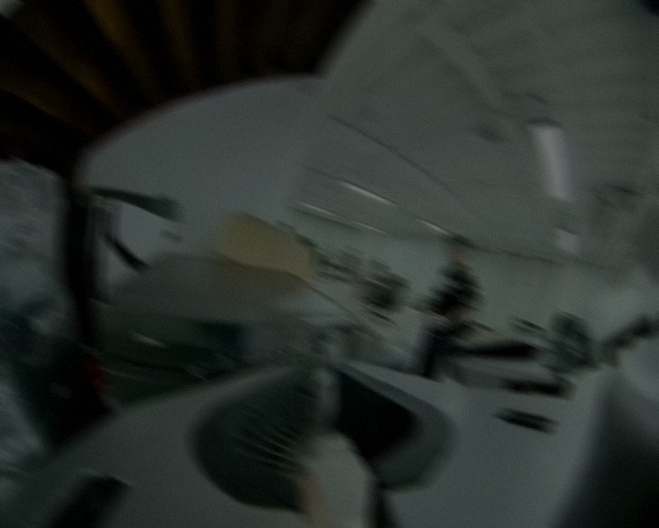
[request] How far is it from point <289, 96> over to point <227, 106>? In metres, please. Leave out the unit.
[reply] 0.54
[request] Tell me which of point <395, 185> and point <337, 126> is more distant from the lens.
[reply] point <395, 185>
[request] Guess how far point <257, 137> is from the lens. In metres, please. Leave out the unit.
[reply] 1.27
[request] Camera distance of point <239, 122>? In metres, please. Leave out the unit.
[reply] 1.17
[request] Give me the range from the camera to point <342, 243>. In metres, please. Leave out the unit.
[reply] 5.73
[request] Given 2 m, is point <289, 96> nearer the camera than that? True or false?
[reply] True
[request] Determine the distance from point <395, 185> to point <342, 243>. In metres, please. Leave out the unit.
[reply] 2.52
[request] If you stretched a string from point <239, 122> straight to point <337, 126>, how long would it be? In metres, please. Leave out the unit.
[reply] 1.45
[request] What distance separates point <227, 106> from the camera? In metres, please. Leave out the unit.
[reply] 1.08
